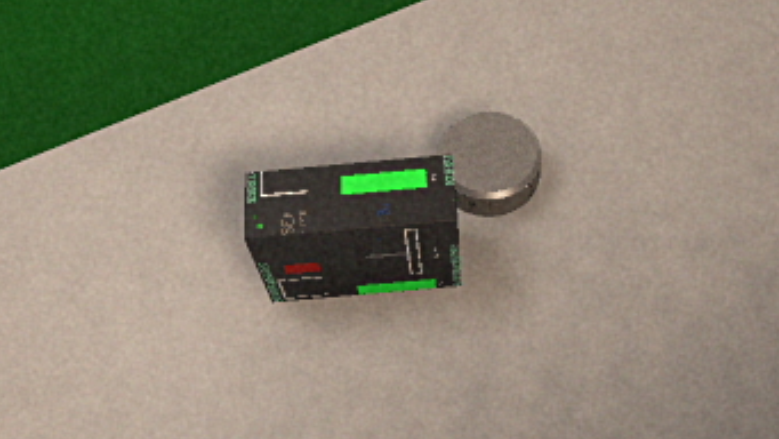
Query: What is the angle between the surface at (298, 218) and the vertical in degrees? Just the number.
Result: 90
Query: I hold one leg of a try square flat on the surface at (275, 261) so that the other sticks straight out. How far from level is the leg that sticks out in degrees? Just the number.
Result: 0
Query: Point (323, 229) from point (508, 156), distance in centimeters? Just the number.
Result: 18.2
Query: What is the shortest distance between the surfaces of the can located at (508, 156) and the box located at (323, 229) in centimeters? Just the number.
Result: 1.3
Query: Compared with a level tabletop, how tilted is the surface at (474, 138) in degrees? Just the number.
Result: 0
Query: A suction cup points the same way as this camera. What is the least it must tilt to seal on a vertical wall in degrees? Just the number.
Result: 59
